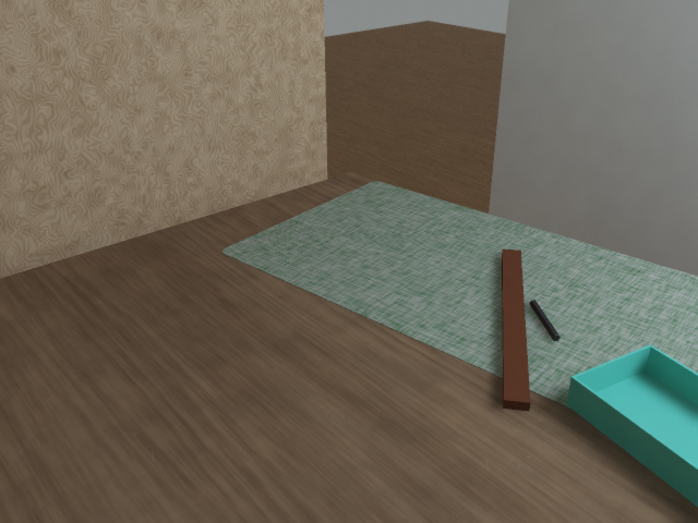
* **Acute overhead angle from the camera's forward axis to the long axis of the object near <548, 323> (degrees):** 6 deg
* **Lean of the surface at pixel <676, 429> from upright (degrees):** 90 deg
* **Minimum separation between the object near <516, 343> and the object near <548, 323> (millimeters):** 6 mm
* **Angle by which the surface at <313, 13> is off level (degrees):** 90 deg
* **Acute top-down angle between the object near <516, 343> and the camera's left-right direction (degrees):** 79 deg
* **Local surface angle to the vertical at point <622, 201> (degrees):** 0 deg
